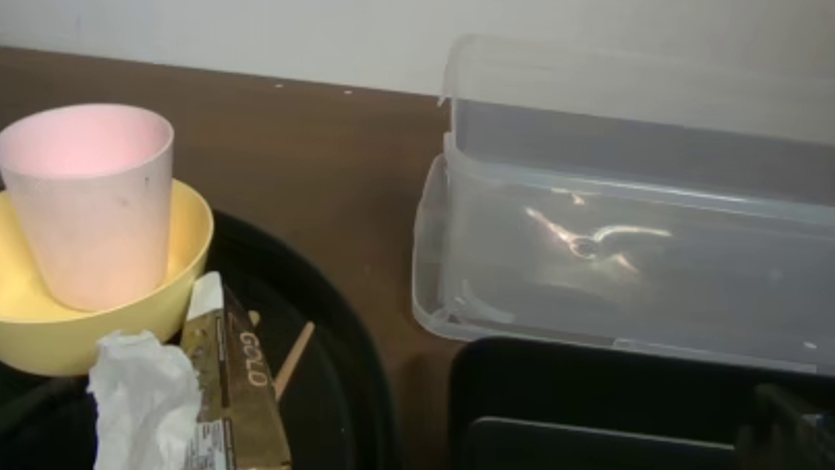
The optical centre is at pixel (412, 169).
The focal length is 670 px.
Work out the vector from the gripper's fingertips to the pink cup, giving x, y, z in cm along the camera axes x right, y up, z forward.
(-16.2, 4.2, 23.7)
